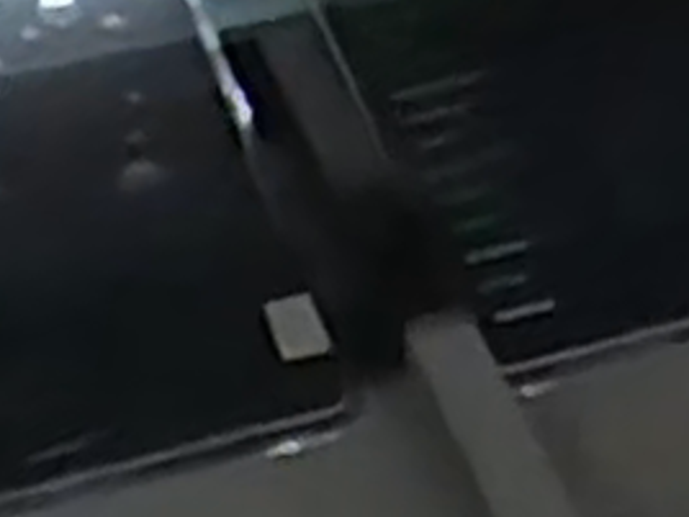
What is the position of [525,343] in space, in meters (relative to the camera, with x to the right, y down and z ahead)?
(0.053, 0.025, 0.575)

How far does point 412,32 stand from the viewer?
67.5 centimetres

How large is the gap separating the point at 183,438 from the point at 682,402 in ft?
0.466

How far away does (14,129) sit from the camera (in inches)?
25.47

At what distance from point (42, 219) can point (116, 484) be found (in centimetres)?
10.3

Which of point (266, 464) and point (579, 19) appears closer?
point (266, 464)

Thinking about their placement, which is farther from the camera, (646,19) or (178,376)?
(646,19)

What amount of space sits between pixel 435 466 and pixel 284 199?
0.123 meters

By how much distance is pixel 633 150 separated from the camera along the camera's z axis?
0.632 m

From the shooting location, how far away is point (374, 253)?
0.601 m

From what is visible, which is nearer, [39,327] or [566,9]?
[39,327]

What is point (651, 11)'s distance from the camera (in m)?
0.678

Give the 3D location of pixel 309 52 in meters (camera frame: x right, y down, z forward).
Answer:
(-0.011, -0.069, 0.671)

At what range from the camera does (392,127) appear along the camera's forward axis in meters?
0.639

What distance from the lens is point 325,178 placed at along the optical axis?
0.623 metres

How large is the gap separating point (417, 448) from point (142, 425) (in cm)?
8.3

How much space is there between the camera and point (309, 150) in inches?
24.89

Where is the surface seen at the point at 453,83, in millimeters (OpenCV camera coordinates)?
(36, -58, 655)

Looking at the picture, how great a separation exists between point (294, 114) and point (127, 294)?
0.091 meters

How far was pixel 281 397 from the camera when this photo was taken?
0.567 meters

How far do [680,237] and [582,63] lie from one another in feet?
0.279
